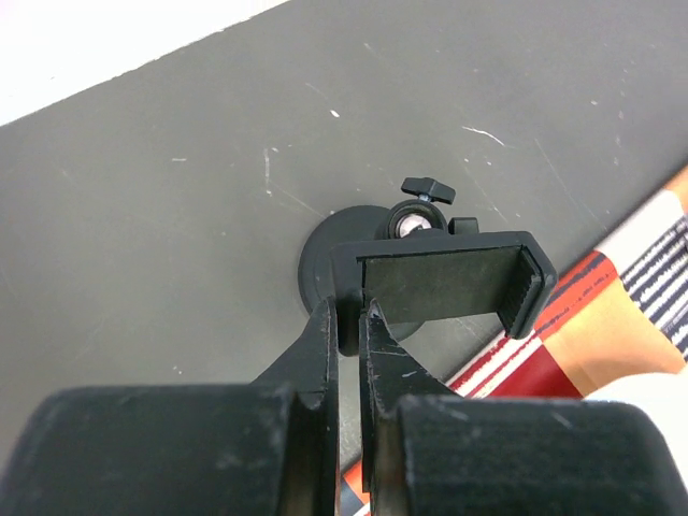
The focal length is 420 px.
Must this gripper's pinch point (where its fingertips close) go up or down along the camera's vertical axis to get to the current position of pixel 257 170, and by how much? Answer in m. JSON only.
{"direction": "up", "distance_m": 0.092}

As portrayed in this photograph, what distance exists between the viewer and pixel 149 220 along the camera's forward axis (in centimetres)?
32.9

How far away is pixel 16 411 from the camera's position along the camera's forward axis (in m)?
0.292

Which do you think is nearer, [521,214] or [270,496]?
[270,496]

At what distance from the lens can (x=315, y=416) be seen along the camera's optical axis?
45 mm

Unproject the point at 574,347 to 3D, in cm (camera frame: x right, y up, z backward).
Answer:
(18.4, -7.3, -34.0)

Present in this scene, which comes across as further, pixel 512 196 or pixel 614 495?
pixel 512 196

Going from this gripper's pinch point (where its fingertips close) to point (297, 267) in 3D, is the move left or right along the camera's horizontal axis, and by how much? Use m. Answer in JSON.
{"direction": "left", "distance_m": 0.043}

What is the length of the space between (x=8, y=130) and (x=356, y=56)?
0.964ft

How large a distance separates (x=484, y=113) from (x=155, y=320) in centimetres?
33.1

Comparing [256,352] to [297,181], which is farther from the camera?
[297,181]

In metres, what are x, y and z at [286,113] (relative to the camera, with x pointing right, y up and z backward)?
(-0.054, 0.125, -0.361)

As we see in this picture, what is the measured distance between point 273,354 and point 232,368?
32 millimetres

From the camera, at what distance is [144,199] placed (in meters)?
0.332

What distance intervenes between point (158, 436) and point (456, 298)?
0.427ft

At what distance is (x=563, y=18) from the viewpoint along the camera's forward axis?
0.415m

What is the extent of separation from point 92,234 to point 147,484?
347 millimetres

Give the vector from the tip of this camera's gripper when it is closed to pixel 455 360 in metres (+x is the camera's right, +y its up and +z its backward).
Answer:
(0.083, -0.062, -0.185)

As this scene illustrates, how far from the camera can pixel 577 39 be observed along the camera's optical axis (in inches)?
16.23

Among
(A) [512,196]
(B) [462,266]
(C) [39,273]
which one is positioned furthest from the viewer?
(A) [512,196]

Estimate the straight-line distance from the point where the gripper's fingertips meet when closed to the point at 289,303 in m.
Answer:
0.186

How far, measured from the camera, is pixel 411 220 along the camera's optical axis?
172 millimetres

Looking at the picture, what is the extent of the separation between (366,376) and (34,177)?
0.358 meters

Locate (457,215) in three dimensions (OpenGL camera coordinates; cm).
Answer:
(9.2, 3.7, -36.0)

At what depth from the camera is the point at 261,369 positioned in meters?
0.317

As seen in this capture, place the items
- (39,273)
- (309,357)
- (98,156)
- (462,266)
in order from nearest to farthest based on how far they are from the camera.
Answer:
(309,357), (462,266), (39,273), (98,156)

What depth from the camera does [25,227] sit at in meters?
0.318
